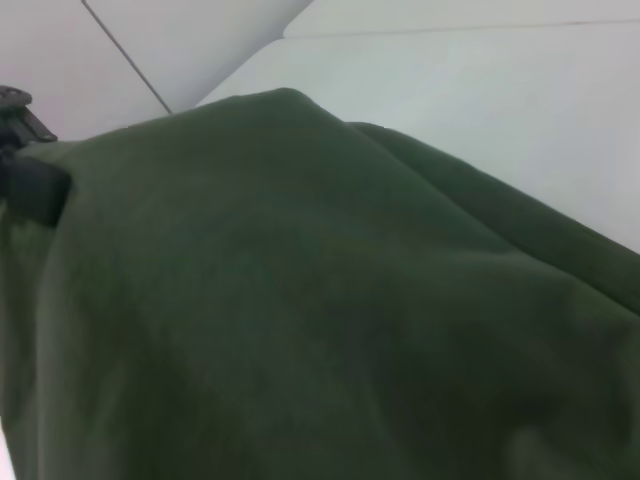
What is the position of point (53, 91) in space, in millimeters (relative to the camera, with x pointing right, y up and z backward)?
(-292, 163, -656)

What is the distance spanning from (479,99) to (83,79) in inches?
18.07

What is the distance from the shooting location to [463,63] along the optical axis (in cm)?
45.6

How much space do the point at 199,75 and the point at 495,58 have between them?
0.415 m

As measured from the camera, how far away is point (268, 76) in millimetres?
660

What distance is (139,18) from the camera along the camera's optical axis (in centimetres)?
68.3

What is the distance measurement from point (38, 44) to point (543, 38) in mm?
501

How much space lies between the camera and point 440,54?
0.485 metres

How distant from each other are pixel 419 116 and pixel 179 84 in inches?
15.54

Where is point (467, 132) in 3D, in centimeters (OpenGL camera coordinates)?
(9.0, 7.1, -38.6)

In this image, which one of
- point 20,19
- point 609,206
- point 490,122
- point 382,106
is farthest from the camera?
point 20,19

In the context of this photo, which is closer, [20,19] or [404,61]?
[404,61]

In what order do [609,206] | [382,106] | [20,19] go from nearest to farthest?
[609,206], [382,106], [20,19]

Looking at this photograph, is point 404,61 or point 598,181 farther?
point 404,61

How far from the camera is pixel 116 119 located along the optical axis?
0.701 metres

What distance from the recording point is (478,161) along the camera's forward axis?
35.9 centimetres

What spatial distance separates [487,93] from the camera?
0.408m

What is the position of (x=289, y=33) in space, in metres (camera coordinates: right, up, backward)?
(-0.044, 0.252, -0.731)

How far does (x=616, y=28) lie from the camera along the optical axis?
385mm

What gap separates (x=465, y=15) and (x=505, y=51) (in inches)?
3.70

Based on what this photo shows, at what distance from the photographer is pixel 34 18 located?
2.052ft

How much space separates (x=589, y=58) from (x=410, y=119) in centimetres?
12.0

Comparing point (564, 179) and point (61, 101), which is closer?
point (564, 179)
